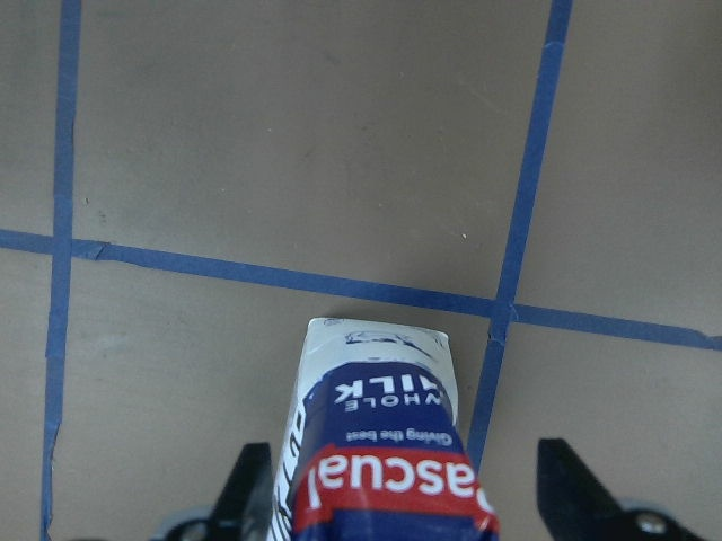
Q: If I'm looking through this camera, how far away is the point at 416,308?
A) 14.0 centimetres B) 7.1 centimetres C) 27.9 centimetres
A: C
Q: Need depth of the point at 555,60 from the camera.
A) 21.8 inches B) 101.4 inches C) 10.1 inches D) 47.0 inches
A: C
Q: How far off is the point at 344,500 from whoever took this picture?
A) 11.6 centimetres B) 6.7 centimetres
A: A
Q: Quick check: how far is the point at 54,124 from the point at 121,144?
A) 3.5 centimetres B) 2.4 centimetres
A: A
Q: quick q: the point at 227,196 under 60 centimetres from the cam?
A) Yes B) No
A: A
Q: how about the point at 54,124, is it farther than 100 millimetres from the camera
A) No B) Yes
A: B
